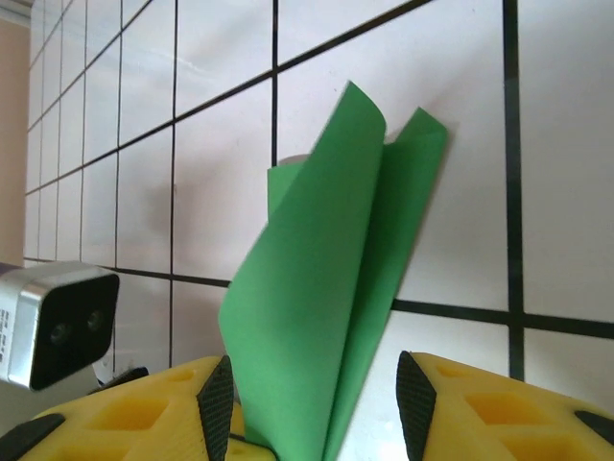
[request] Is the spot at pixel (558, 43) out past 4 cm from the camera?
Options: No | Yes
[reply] Yes
